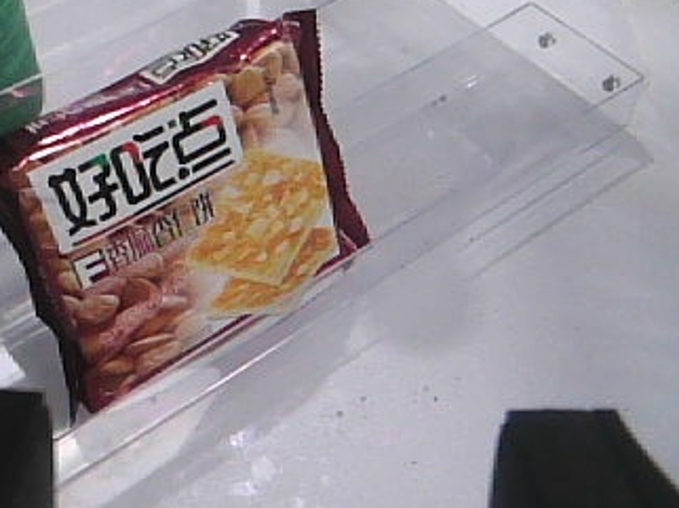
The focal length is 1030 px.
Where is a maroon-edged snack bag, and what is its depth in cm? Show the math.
Location: (171, 207)
Edges: (29, 283), (329, 133)
Size in the image = √((329 - 29)² + (283 - 133)²) = 335 px
Actual size ≈ 13.5 cm
Depth = focal length · actual size / size in the image = 1030 · 13.5 / 335 = 41.5 cm
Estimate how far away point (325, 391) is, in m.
0.436
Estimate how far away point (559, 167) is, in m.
0.518
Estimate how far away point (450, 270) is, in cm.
47.7
